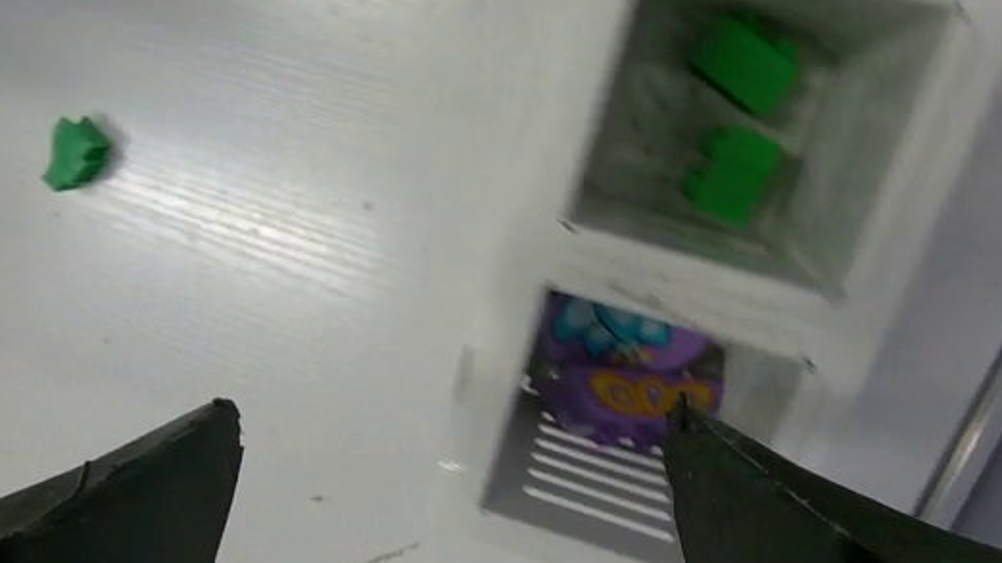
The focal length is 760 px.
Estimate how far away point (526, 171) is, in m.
0.202
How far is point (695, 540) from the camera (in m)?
0.127
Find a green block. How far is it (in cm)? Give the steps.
Pixel: (726, 185)
Endpoints: (709, 216), (752, 130)
Span in pixels = √((752 - 709)² + (216 - 130)²) = 96 px
Real span ≈ 3.2 cm
Depth = focal length × real span / span in pixels = 760 × 3.2 / 96 = 25.3 cm
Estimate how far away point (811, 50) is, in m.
0.268
